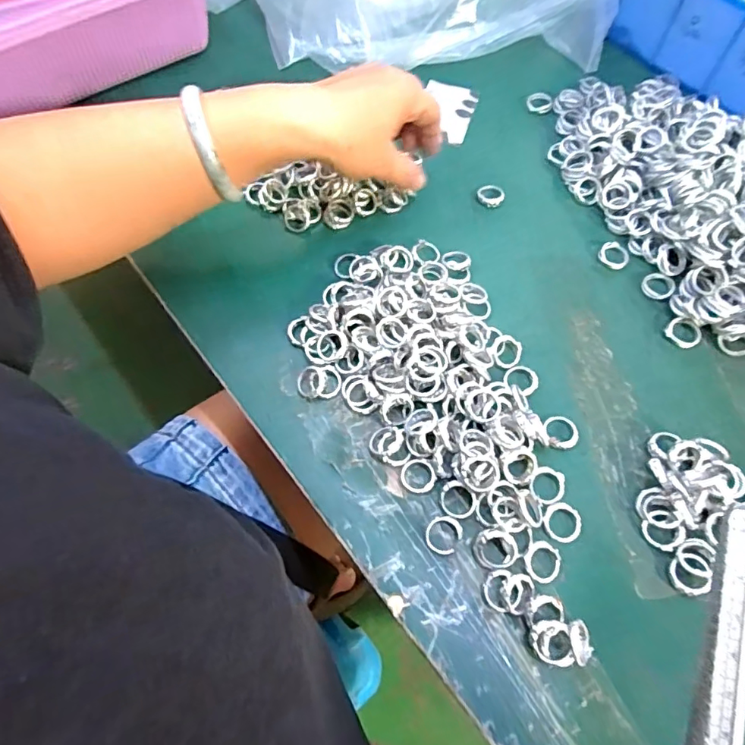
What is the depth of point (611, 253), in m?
0.388
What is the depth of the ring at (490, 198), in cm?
41.3
